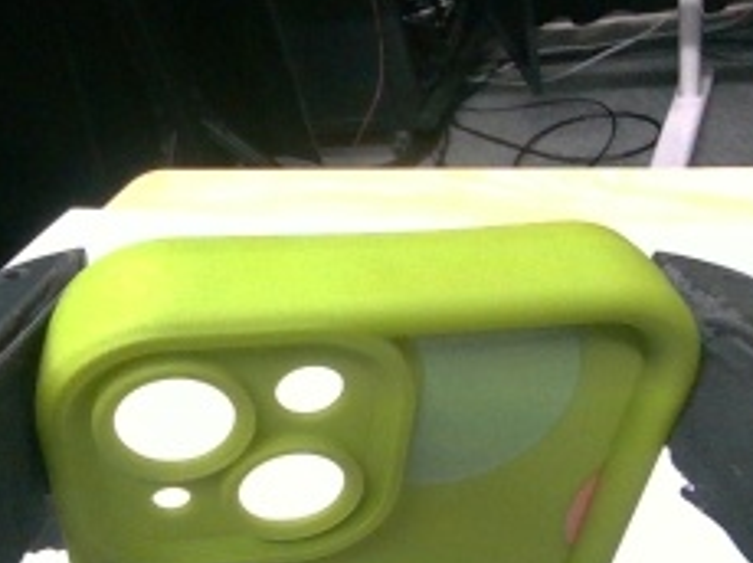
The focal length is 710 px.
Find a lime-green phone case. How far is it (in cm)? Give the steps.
Pixel: (355, 414)
Endpoints: (40, 435), (666, 435)
Span in pixels = 666 - 40 = 626 px
Actual span: about 7.0 cm
Distance = focal length * actual span / span in pixels = 710 * 7.0 / 626 = 7.9 cm
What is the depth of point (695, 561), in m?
0.246
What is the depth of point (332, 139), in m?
1.847
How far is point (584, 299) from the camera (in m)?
0.072
